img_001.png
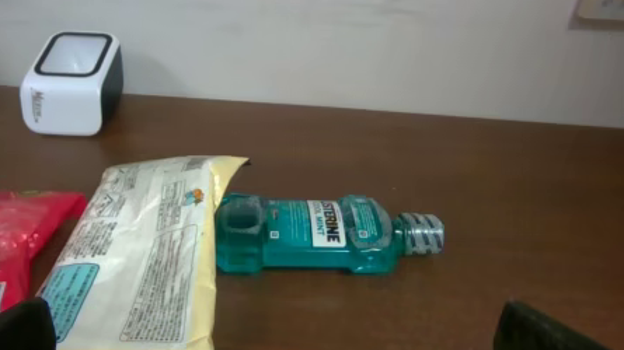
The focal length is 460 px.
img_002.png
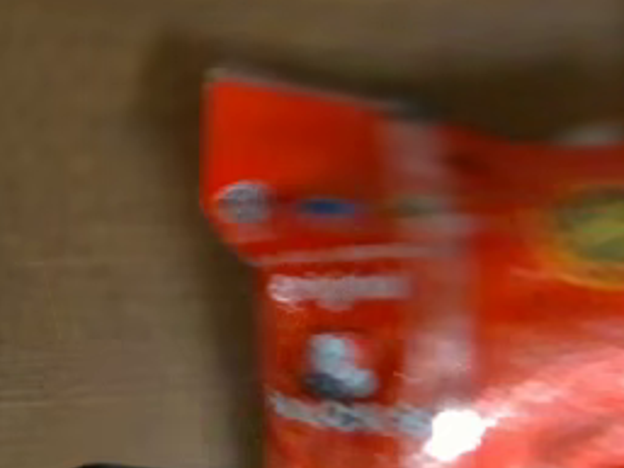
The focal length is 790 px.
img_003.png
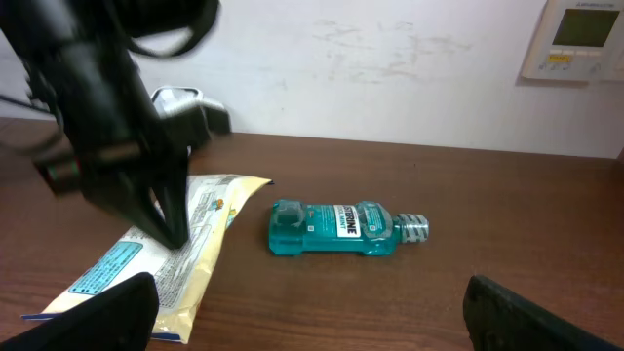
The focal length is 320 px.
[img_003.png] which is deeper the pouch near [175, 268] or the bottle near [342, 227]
The bottle
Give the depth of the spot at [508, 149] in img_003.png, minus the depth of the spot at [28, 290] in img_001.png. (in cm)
33.2 cm
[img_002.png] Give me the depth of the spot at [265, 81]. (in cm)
19.0 cm
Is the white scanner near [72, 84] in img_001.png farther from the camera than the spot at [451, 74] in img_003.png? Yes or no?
No
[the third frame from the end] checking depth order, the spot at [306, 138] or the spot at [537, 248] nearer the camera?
The spot at [537, 248]
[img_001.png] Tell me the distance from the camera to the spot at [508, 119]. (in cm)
64.3 cm
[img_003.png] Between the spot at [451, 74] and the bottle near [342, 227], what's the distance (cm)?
38.9 cm
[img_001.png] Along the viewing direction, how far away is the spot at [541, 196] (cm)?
48.0 cm
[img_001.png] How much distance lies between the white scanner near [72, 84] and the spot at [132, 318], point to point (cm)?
32.4 cm
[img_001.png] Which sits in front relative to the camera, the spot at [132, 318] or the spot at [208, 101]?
The spot at [132, 318]
